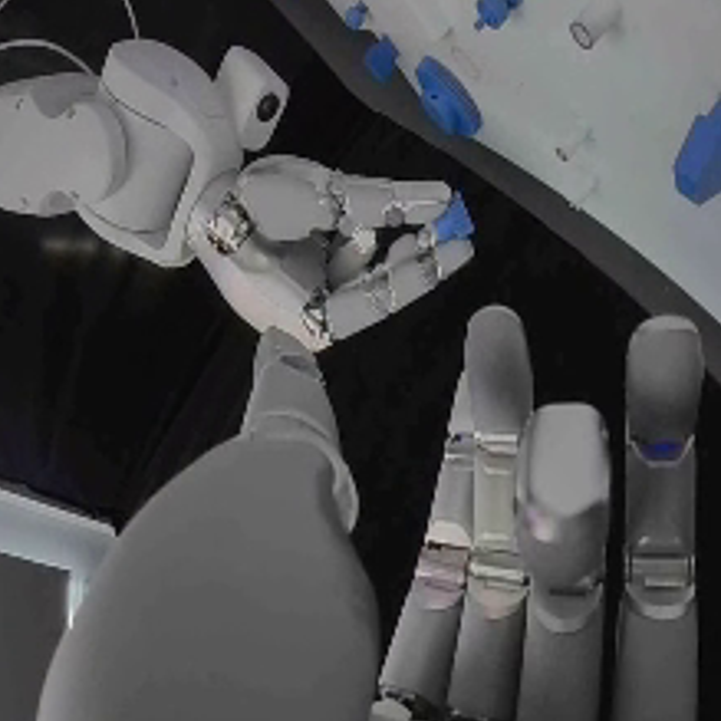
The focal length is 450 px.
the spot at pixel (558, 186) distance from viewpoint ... 10.9 in.
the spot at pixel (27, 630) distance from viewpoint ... 50.2 in.
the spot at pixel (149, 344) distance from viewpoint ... 56.7 in.
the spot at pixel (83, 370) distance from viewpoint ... 55.3 in.
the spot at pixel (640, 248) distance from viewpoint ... 9.0 in.
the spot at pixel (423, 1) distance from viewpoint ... 8.9 in.
